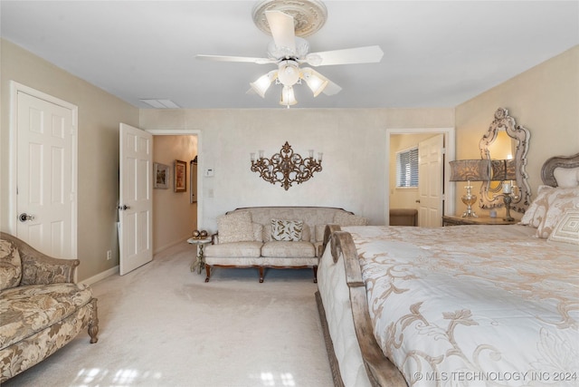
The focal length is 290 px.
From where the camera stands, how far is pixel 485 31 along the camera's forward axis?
7.47ft

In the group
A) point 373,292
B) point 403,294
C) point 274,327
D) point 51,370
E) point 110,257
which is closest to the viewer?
point 403,294

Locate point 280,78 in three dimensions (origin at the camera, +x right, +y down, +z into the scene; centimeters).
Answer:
(-6, -78, 196)

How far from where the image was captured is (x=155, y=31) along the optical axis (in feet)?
7.48

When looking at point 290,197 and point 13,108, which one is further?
point 290,197

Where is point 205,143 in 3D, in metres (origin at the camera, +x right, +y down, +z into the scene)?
(-1.32, -0.79, 4.56)

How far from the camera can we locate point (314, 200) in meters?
4.56

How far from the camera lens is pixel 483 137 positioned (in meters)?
3.65

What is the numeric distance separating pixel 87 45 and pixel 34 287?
6.59 feet

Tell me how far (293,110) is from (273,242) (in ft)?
6.86

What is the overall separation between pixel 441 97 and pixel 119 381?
4.50m

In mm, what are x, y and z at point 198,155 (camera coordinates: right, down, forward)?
(-1453, -607, 4605)

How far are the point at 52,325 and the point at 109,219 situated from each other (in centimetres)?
232

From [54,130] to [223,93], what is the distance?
6.09ft

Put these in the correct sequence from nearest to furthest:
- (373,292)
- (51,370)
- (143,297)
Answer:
(373,292) → (51,370) → (143,297)

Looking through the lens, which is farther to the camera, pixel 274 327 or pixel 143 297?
pixel 143 297

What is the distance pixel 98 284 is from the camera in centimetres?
345

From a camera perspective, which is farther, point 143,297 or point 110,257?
point 110,257

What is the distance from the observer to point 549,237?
5.97 ft

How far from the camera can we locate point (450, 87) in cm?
354

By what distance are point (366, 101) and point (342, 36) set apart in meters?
1.89

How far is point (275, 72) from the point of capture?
2.09 metres

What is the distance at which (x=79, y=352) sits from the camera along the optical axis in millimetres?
2035
